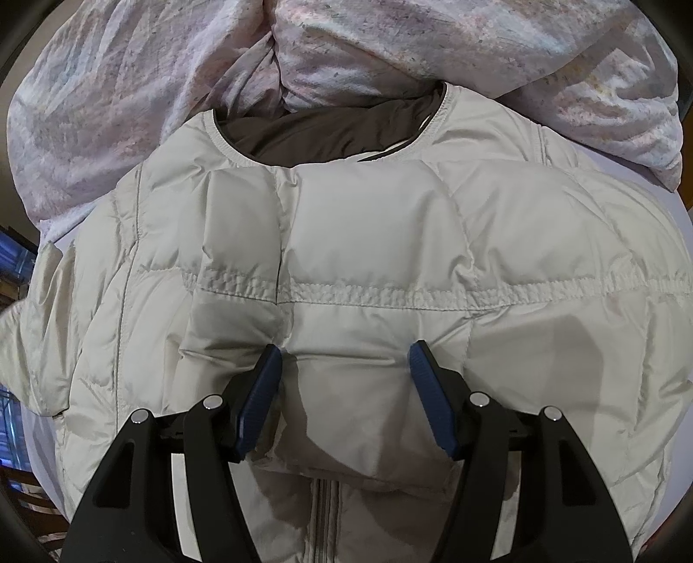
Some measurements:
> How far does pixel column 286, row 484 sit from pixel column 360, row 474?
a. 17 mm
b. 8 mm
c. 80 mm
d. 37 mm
d
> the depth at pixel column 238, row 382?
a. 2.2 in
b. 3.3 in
b
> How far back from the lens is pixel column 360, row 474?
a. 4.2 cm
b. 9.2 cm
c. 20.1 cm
b
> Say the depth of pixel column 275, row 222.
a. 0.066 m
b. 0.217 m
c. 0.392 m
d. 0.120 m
d
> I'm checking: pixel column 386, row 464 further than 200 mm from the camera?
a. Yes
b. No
b
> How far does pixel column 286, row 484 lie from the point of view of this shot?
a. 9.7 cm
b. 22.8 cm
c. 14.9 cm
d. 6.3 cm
a
